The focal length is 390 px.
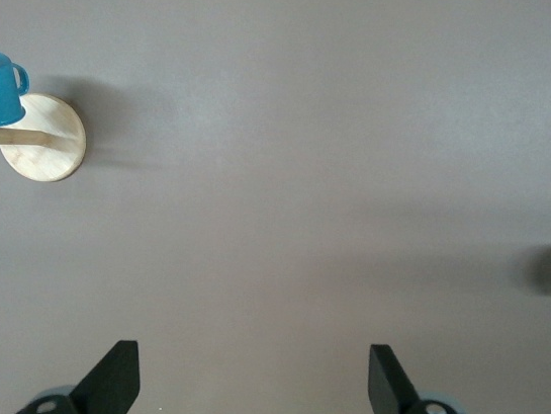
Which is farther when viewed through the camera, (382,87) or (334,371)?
(334,371)

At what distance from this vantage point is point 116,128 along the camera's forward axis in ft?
1.958

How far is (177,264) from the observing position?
625 millimetres

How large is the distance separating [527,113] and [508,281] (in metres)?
0.260

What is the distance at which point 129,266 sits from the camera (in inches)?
24.71

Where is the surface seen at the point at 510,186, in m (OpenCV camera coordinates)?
(0.359, -0.031, 0.593)

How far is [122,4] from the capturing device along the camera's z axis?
0.572 m

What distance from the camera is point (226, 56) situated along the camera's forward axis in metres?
0.578

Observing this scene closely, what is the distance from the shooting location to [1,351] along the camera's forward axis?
65.6 cm

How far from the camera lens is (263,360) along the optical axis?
644mm

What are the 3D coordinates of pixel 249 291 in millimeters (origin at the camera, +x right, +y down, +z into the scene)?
(-42, 135, 628)

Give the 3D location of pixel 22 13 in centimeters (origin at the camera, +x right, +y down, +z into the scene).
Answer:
(-36.8, -28.1, 57.8)

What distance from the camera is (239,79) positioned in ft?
1.910

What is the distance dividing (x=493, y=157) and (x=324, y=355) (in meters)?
0.410

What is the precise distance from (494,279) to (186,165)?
0.518 meters

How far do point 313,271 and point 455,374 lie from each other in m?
0.297

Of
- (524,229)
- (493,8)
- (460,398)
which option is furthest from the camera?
(460,398)

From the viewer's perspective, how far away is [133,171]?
0.606m

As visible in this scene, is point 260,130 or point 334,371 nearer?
point 260,130

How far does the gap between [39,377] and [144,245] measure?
11.95 inches

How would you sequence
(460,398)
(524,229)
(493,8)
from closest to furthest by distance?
(493,8)
(524,229)
(460,398)

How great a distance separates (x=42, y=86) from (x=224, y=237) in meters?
0.354
